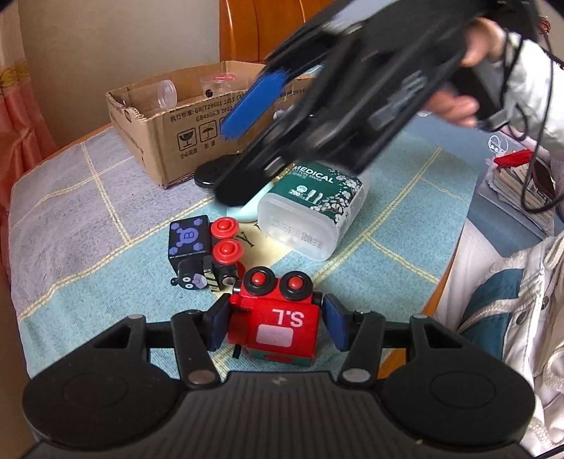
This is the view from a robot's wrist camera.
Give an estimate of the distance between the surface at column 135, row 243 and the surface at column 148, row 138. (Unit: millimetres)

approx 93 millimetres

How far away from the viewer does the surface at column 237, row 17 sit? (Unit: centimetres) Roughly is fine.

67 centimetres, roughly.

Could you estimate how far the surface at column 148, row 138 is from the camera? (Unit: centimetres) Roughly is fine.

Approximately 20 centimetres.

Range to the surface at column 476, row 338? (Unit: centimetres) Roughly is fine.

It's about 19 centimetres away.

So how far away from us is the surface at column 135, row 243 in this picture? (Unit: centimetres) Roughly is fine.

The camera is 20 centimetres from the surface at column 135, row 243.

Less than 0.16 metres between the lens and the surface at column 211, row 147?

No

